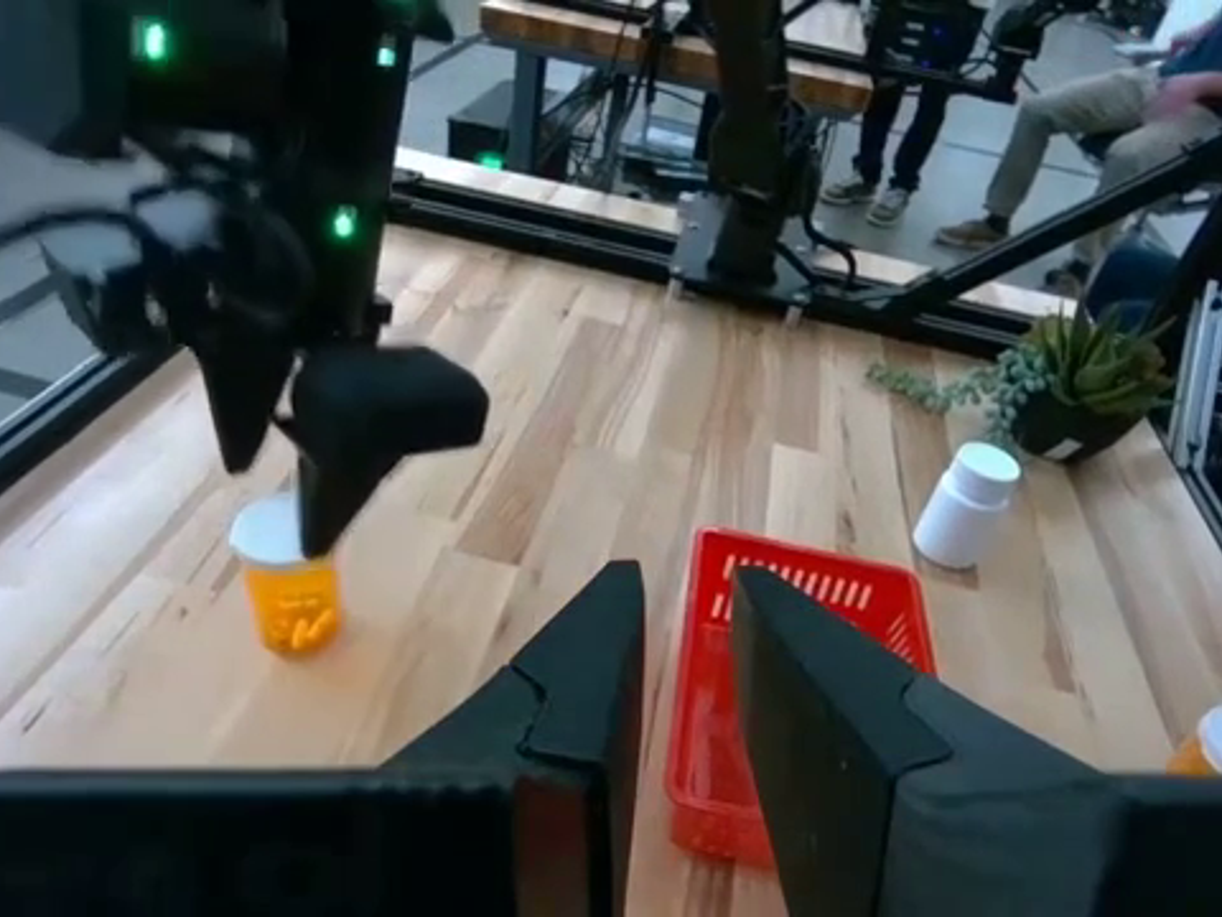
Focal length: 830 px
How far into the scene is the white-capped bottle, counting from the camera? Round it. 49 centimeters
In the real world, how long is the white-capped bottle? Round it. 8 centimeters
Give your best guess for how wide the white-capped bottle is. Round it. 4 centimeters
